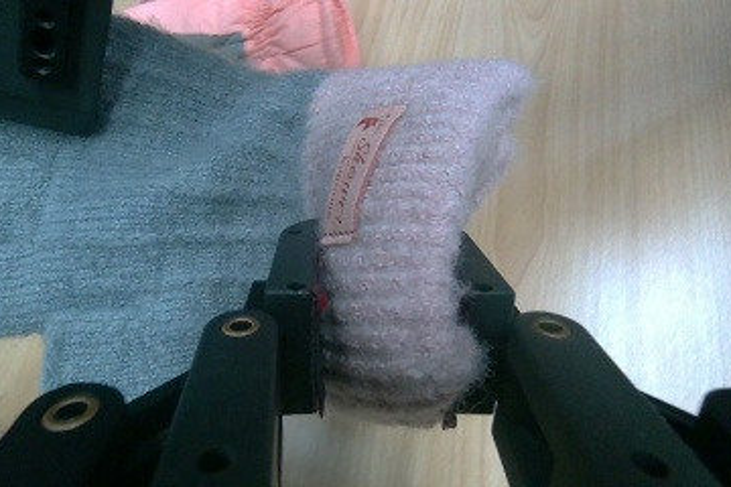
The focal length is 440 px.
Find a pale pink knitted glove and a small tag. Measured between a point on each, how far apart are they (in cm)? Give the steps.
Pale pink knitted glove: at (403, 352), depth ≈ 8.2 cm
Small tag: at (356, 165), depth ≈ 9.2 cm
Gap across the image ≈ 3.7 cm
Depth gap = 9.2 − 8.2 = 1.0 cm
Straight-line distance = √(gap across the image² + depth gap²) = √(3.7² + 1.0²) = 3.8 cm
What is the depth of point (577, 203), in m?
0.22
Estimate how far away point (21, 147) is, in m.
0.12
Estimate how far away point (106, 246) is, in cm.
11.9
